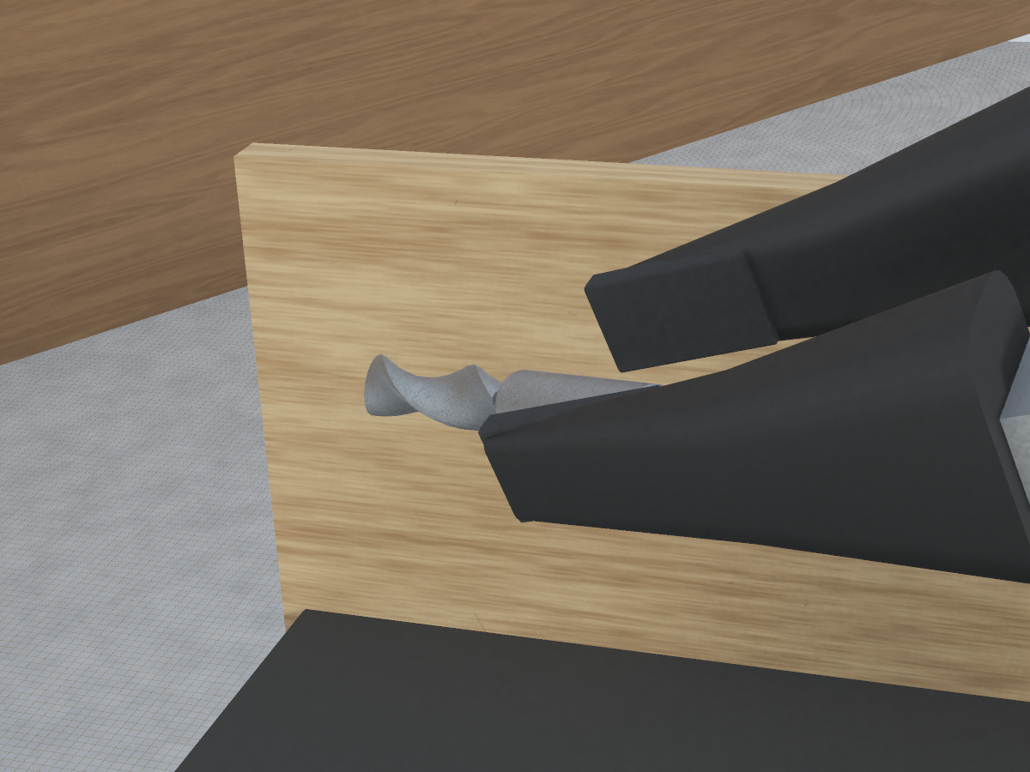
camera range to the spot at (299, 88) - 11.3ft
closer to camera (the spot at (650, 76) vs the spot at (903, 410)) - the spot at (903, 410)
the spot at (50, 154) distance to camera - 10.4ft
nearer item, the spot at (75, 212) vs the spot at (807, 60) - the spot at (75, 212)
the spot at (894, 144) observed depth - 13.2ft
